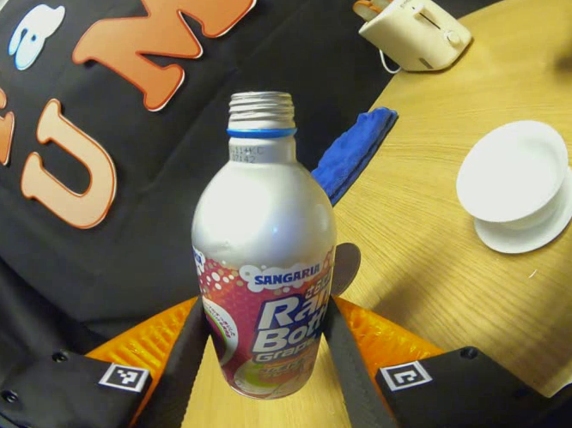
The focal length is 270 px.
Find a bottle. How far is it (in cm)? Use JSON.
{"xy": [264, 214], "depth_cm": 8.9}
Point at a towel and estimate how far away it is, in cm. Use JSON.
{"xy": [355, 146], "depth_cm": 44.2}
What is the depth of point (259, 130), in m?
0.092
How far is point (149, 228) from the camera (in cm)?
54.7
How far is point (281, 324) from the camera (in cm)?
9.5
